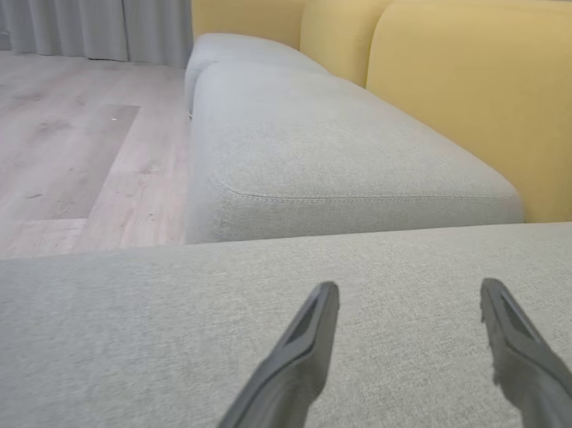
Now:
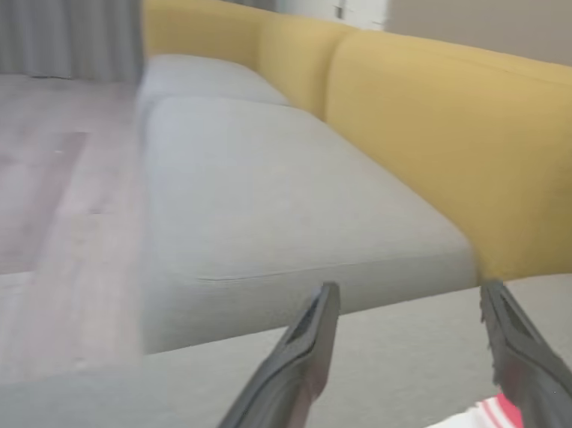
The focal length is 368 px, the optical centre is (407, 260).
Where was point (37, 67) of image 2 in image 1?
[93, 50]
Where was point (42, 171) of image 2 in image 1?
[97, 136]
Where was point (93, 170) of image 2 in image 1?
[143, 138]
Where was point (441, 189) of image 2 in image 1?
[487, 142]
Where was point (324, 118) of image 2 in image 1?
[364, 85]
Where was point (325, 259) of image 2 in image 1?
[371, 188]
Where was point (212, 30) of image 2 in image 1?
[257, 10]
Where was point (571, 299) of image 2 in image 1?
out of view
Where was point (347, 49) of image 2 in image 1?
[391, 14]
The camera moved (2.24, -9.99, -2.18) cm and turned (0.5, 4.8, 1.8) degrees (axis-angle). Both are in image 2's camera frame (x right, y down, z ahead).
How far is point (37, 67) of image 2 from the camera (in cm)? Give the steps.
Match in image 1: (93, 50)
Lens distortion: too large to triangulate
Estimated depth ≈ 243.6 cm
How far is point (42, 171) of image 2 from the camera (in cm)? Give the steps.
Match in image 1: (97, 136)
Lens distortion: too large to triangulate
Estimated depth ≈ 129.6 cm
